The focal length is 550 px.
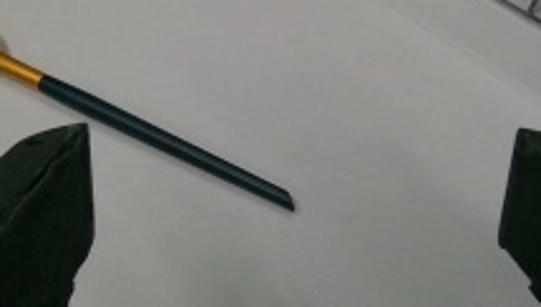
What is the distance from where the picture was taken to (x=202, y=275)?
0.167m

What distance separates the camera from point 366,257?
16.9cm

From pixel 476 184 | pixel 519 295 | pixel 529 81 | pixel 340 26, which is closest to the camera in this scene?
pixel 519 295

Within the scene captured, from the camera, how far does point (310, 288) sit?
0.164 m

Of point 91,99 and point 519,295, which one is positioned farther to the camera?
point 91,99

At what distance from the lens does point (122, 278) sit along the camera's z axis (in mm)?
167

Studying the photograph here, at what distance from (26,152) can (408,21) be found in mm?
184

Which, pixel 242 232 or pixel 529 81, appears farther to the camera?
pixel 529 81

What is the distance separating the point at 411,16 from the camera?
0.230 m

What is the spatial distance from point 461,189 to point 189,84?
0.346 ft

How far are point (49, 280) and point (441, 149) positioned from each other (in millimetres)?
146

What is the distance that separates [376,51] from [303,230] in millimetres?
85

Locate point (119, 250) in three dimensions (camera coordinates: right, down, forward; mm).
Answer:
(-48, 30, 172)

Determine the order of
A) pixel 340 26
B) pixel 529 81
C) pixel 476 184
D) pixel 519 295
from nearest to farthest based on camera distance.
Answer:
pixel 519 295 → pixel 476 184 → pixel 529 81 → pixel 340 26

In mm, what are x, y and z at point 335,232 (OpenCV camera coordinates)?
(20, 24, 174)

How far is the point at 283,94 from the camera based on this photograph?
0.207 m

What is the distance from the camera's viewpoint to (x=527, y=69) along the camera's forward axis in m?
0.212

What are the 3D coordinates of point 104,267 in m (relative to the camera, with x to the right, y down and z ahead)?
(-0.051, 0.035, 0.169)

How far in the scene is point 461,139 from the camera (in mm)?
193

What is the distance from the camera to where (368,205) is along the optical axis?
17.9 cm

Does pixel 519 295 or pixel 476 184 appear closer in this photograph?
pixel 519 295
